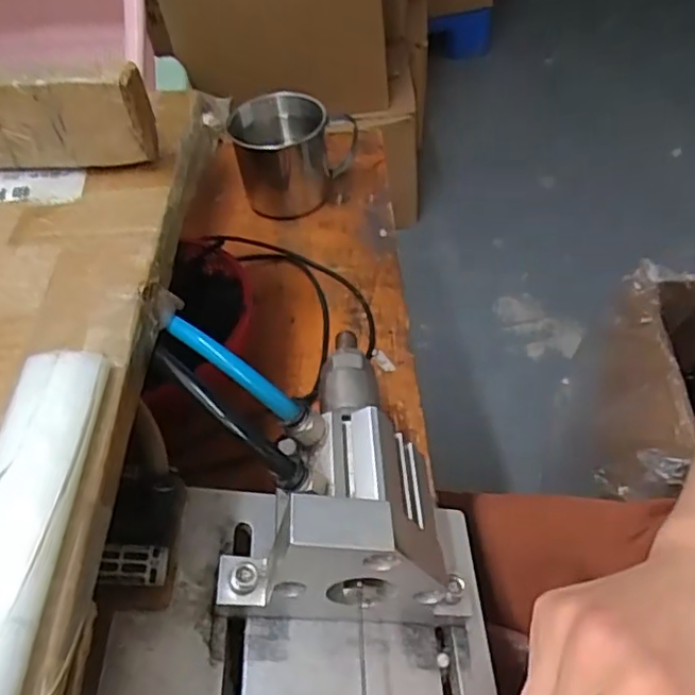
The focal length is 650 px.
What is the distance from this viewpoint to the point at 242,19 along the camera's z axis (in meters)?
1.370

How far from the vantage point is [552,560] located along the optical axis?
0.464 m

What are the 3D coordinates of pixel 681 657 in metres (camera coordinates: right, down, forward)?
(0.103, 0.095, 0.200)

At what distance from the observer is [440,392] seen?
134.6 cm

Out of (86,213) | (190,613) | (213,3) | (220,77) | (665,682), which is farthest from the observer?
(220,77)

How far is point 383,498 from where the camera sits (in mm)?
241

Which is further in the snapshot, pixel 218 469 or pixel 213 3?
pixel 213 3

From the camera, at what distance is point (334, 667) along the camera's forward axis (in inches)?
10.29

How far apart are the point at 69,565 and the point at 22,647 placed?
2.6cm

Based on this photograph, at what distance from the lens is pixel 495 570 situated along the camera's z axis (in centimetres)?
47.7

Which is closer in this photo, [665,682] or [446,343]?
[665,682]

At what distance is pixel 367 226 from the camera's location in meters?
0.497

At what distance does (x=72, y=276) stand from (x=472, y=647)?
8.94 inches

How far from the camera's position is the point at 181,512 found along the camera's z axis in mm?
289

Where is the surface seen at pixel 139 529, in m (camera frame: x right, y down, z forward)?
(-0.085, 0.075, 0.266)

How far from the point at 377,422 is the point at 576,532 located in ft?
0.888

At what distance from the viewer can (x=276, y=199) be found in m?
0.517

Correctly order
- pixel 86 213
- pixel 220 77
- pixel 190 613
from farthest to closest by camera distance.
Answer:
pixel 220 77 → pixel 86 213 → pixel 190 613

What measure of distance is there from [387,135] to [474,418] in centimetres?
65.0

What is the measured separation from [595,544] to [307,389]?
0.235m

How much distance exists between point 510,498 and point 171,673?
330mm

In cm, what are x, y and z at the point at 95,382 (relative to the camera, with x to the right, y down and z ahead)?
(-8.3, 1.1, 21.5)

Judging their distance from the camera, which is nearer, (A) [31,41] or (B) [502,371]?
(A) [31,41]
